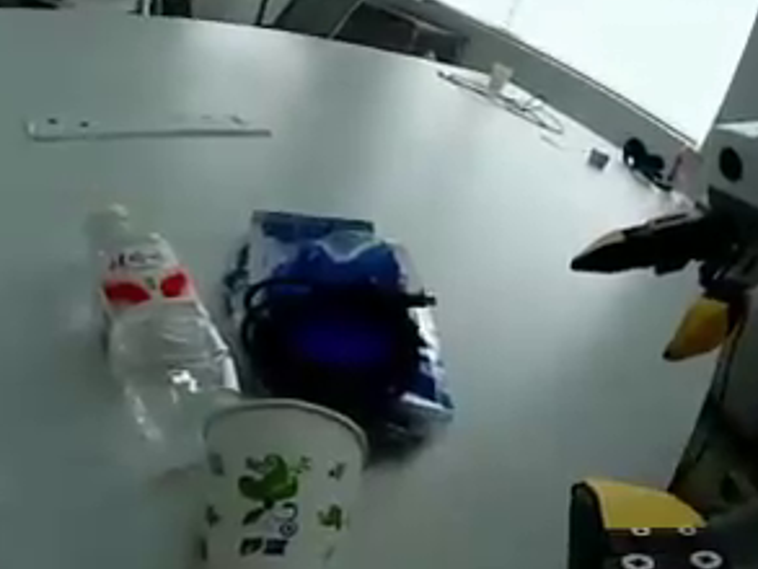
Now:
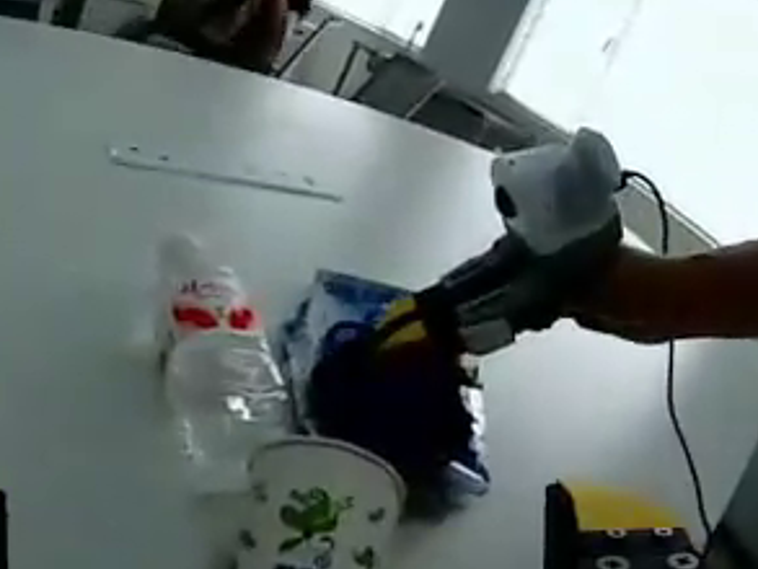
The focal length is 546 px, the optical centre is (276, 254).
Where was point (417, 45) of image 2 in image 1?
out of view
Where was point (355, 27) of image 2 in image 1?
out of view
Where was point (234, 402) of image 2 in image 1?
[178, 375]
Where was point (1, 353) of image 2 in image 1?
out of view
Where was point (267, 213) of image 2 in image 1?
[195, 161]
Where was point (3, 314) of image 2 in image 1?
out of view
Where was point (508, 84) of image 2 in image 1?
out of view
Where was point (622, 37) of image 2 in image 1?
out of view
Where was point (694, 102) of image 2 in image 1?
out of view
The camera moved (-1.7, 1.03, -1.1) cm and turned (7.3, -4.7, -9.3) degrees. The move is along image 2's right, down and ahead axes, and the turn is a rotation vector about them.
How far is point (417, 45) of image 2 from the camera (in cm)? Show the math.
Match in image 1: out of view, so can't triangulate
Depth by eye ≈ 336.3 cm
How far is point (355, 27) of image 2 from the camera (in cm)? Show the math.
Match in image 1: out of view, so can't triangulate
Depth by eye ≈ 382.3 cm
